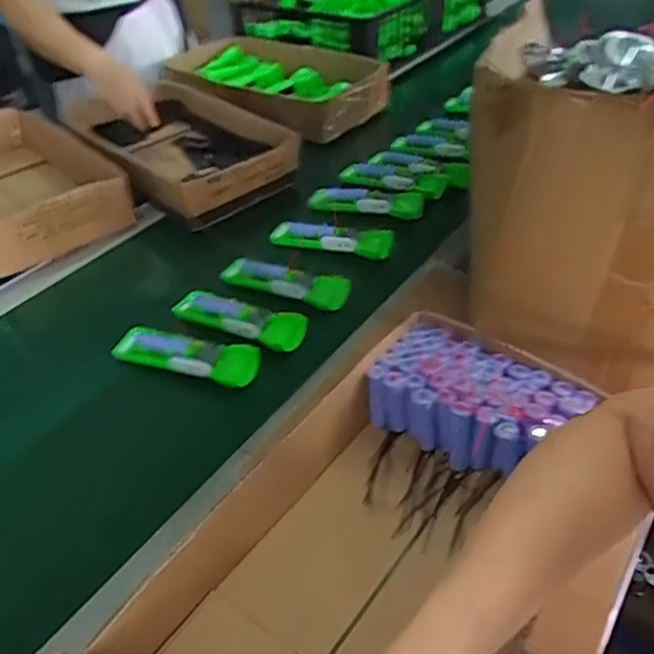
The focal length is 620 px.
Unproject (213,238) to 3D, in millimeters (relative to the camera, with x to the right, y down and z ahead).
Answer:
(-158, -124, 869)

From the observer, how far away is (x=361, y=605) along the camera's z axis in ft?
1.54

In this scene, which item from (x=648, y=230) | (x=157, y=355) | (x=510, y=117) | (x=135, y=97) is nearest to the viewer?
(x=510, y=117)

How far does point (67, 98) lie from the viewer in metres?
1.17

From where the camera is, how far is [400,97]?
3.300 ft

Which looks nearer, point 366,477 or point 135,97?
point 366,477

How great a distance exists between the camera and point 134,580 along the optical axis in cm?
50.2

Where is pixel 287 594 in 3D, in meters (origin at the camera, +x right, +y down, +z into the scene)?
(-0.030, 0.203, 0.471)

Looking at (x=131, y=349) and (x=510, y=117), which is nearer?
(x=510, y=117)

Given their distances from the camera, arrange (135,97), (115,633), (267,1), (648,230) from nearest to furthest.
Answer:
(115,633)
(648,230)
(135,97)
(267,1)

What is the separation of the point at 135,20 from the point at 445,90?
536 millimetres

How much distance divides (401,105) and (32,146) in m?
0.61

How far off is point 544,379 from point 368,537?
0.20m

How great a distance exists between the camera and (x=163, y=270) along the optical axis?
0.90m

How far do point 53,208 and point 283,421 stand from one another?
431mm

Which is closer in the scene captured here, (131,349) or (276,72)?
(131,349)

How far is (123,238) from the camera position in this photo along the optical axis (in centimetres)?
83.0

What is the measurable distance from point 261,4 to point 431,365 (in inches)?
31.23

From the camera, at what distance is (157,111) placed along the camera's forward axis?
38.22 inches

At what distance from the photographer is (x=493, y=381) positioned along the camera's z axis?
1.798 ft

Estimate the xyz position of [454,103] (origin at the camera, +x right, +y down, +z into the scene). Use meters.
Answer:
(0.214, -0.376, 1.050)

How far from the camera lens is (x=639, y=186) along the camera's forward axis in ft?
2.18

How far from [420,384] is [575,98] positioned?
0.869ft
